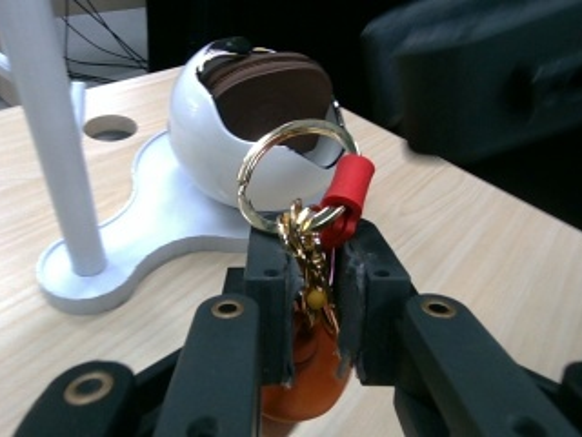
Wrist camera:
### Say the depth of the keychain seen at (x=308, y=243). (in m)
0.093 m.

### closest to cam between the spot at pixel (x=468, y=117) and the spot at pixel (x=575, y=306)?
The spot at pixel (x=468, y=117).

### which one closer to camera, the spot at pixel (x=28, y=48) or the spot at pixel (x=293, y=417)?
The spot at pixel (x=293, y=417).

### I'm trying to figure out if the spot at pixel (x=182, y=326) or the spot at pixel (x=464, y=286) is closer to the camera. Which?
The spot at pixel (x=182, y=326).

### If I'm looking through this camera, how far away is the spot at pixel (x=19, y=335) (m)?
0.215 m.

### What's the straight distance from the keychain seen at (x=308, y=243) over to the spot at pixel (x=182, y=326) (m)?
0.172 m.

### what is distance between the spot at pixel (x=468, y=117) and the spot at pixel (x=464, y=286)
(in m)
0.263 m.

